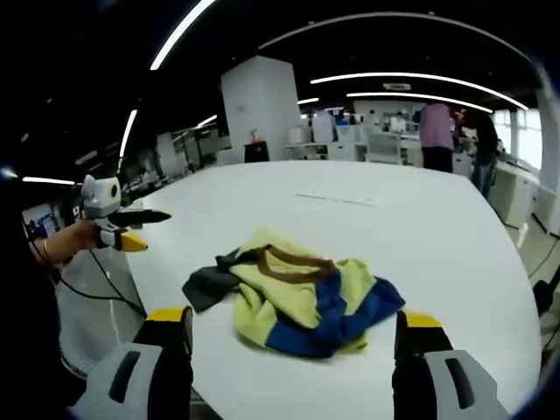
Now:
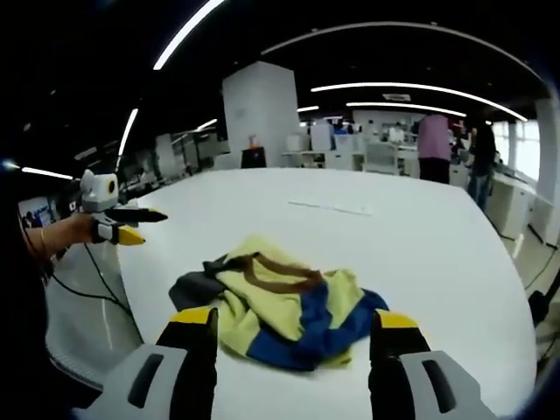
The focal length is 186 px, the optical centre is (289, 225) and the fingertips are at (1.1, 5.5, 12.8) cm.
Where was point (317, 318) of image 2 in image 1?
[332, 306]
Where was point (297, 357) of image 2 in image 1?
[315, 345]
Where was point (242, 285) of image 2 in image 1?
[257, 277]
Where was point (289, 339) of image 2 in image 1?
[306, 328]
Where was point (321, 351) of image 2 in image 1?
[339, 337]
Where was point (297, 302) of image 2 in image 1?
[312, 291]
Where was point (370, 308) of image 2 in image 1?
[383, 296]
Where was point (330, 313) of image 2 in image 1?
[344, 300]
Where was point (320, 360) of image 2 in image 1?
[337, 346]
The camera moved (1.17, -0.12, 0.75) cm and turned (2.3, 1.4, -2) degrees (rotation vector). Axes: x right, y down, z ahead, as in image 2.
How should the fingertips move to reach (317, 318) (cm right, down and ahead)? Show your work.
Match in image 1: (332, 306)
Lens distortion: small
Corrected for the turn = (332, 306) rotated by (-2.3, -1.4, 2) degrees = (325, 316)
Parallax in x = 325 - 317 = 8 px, too small to triangulate
Depth by eye ≈ 20.1 cm
Right of the camera ≈ 3.2 cm
Down from the camera ≈ 11.1 cm
Offset = (right, down, depth) - fingertips = (3.2, 11.1, 20.1) - (1.1, 5.5, 12.8) = (2.1, 5.6, 7.3) cm
Between the fingers? no
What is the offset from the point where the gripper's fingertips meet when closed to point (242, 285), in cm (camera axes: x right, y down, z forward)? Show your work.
Match in image 1: (257, 277)
Lens distortion: small
Corrected for the turn = (257, 277) rotated by (-2.3, -1.4, 2) degrees = (250, 284)
Parallax in x = 250 - 242 = 8 px, too small to triangulate
Depth by eye ≈ 26.9 cm
Right of the camera ≈ -7.2 cm
Down from the camera ≈ 9.2 cm
Offset = (right, down, depth) - fingertips = (-7.2, 9.2, 26.9) - (1.1, 5.5, 12.8) = (-8.3, 3.7, 14.1) cm
Between the fingers? no
